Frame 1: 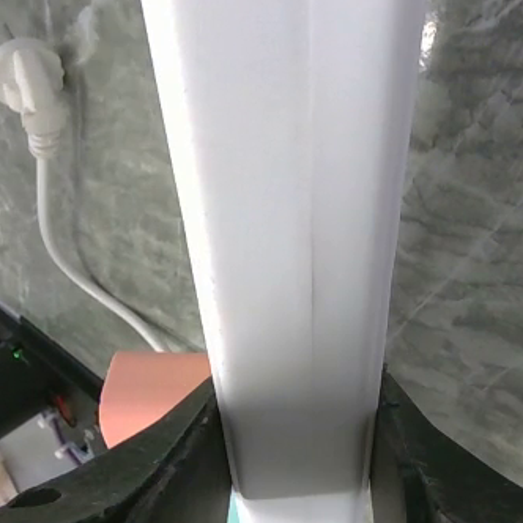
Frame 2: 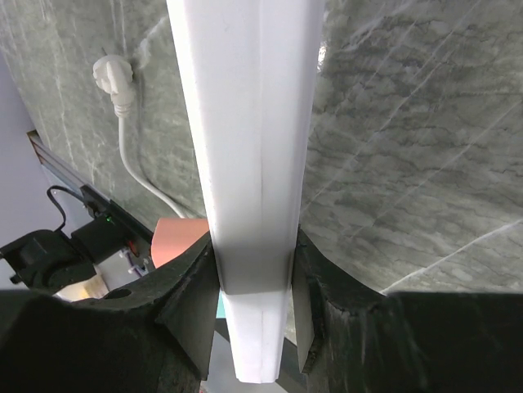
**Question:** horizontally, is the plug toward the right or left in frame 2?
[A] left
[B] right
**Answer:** A

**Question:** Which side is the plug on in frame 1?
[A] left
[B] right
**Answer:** A

